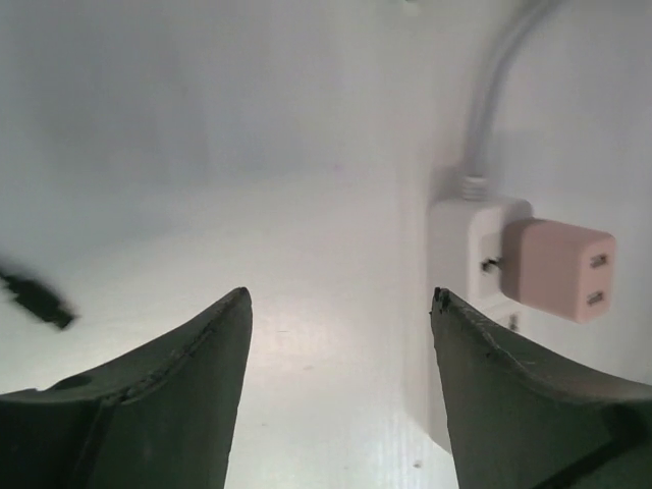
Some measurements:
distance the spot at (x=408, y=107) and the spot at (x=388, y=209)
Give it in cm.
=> Approx. 5.2 cm.
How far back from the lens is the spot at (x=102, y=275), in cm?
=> Approx. 16.8 cm.
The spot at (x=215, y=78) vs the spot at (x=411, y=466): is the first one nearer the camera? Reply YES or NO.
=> YES.
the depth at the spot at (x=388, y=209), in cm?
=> Approx. 22.3 cm.
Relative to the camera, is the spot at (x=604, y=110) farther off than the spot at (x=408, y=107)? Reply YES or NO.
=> YES.
